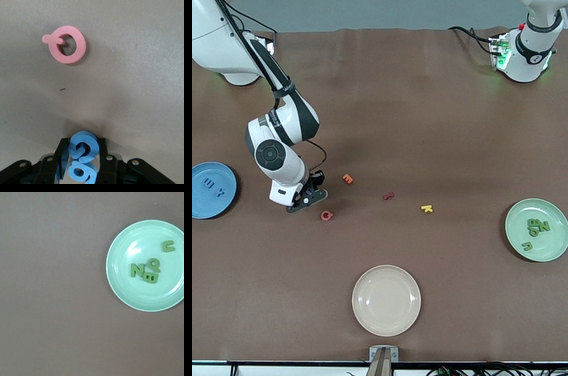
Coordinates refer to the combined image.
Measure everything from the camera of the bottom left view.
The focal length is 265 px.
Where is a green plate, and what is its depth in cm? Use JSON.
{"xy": [115, 267], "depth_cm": 60.0}
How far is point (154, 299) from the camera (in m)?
0.60
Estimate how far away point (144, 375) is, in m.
0.65
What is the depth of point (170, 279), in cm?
59.7
